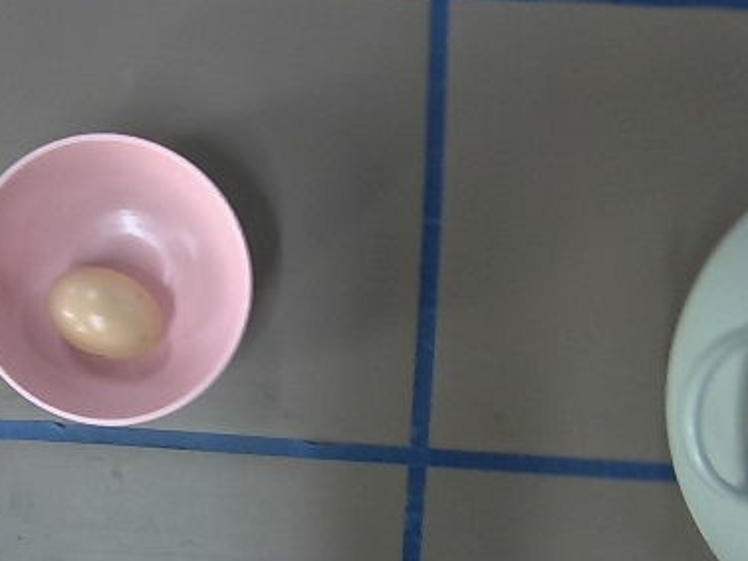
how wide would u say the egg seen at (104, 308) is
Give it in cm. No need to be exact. roughly 4 cm
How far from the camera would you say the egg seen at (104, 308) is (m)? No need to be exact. Roughly 0.45 m.
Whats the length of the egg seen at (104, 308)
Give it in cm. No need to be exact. It's 6 cm long.
